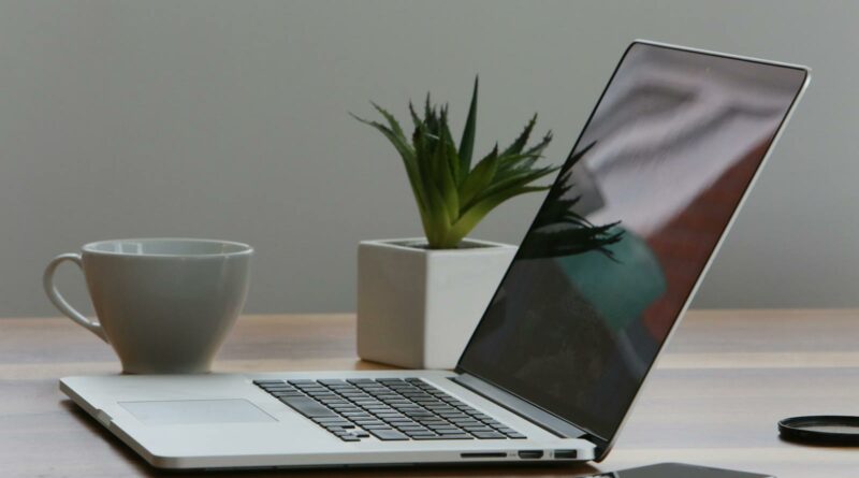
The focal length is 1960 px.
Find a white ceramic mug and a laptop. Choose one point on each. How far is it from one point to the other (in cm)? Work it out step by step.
White ceramic mug: at (159, 299), depth ≈ 116.0 cm
Laptop: at (533, 315), depth ≈ 113.2 cm
Difference in the image plane ≈ 22.0 cm
Depth difference = 116.0 − 113.2 = 2.8 cm
Total distance = √(difference in the image plane² + depth difference²) = √(22.0² + 2.8²) = 22.2 cm
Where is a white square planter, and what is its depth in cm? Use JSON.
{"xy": [423, 299], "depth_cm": 121.6}
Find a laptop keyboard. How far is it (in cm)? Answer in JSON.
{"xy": [387, 410], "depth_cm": 103.0}
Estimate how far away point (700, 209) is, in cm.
101.4
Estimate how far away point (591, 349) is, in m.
1.047
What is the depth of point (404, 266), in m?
1.231
